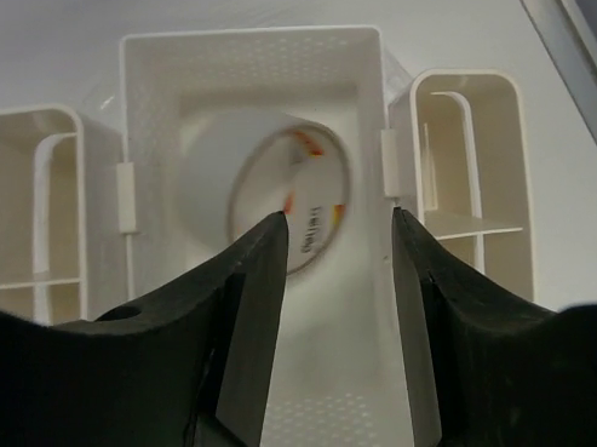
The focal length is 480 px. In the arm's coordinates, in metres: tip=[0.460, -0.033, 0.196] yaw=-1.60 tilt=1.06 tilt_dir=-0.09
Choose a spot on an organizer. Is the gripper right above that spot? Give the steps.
Organizer: at (252, 43)
Where the gripper would land: (322, 235)
Error right in the picture: about -0.038 m
Error up in the picture: about 0.091 m
Picture right, in the arm's axes = (cos(yaw), sin(yaw)) = (cos(-1.60), sin(-1.60)) = (-0.029, -1.000)
Picture up, in the arm's axes = (-sin(yaw), cos(yaw)) = (1.000, -0.029)
Move = error right * picture right + error up * picture up = -0.038 * (-0.029, -1.000) + 0.091 * (1.000, -0.029) = (0.092, 0.035) m
Goal = tip + move = (0.460, -0.033) + (0.092, 0.035) = (0.552, 0.002) m
Length of the move = sqrt(0.092^2 + 0.035^2) = 0.098 m
Lined up (within 0.02 m)? 0.098 >= 0.02, so no
